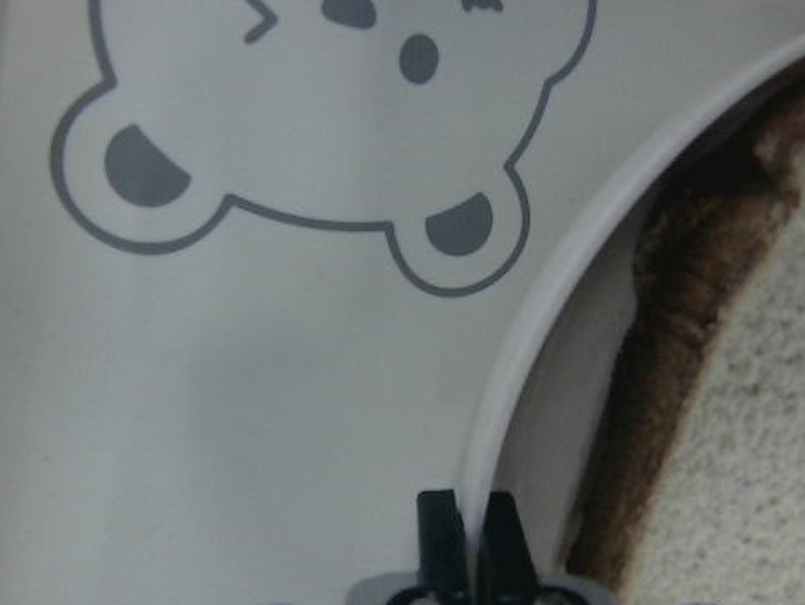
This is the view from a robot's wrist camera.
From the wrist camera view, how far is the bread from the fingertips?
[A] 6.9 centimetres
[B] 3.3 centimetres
A
